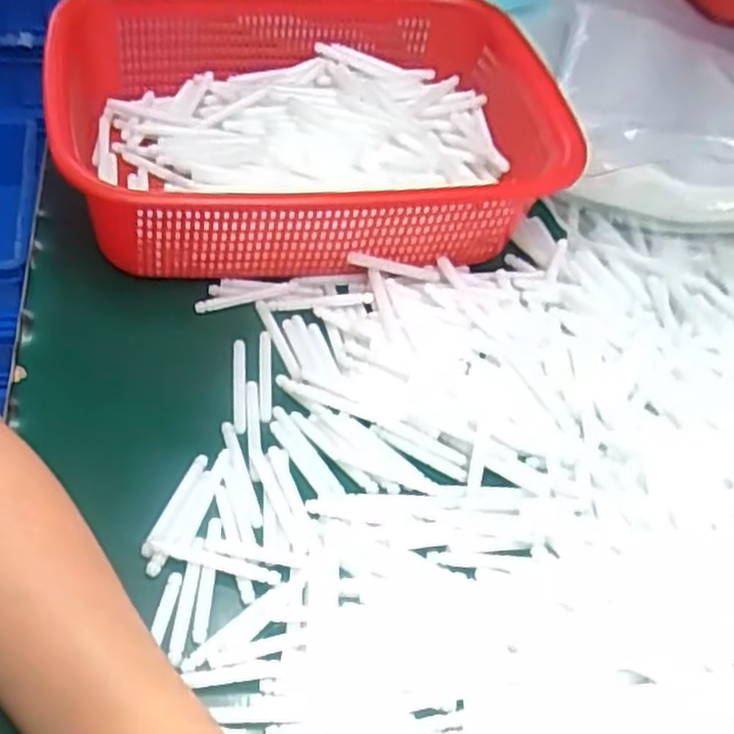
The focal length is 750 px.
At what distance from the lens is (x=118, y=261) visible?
16.17 inches

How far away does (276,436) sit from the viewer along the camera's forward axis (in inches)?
14.76

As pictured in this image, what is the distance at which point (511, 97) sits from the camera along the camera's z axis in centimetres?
52.7

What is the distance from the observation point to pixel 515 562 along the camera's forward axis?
347 millimetres

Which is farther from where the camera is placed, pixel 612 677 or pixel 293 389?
pixel 293 389

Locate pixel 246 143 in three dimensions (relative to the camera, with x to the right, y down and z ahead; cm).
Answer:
(-7.8, -13.4, 47.5)

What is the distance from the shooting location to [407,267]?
45.1 centimetres

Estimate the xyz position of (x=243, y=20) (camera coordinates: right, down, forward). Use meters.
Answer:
(-0.085, -0.220, 0.511)

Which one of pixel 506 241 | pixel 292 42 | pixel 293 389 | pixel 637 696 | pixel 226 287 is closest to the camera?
pixel 637 696

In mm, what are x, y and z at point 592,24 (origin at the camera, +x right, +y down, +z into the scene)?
(155, -245, 630)

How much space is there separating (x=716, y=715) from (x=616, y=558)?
0.228 feet

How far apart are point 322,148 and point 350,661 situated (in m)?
0.305

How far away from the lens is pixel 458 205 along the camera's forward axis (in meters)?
0.424

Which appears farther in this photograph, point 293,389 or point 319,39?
point 319,39

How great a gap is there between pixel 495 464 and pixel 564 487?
0.108ft

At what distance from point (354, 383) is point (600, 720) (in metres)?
0.187

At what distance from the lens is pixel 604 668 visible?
32.0cm

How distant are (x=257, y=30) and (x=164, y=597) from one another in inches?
15.07

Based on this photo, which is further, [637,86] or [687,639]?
[637,86]

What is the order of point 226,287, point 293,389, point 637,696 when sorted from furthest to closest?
point 226,287, point 293,389, point 637,696

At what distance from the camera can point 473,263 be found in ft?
1.567

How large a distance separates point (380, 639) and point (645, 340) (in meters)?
0.231

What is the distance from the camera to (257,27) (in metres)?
0.519
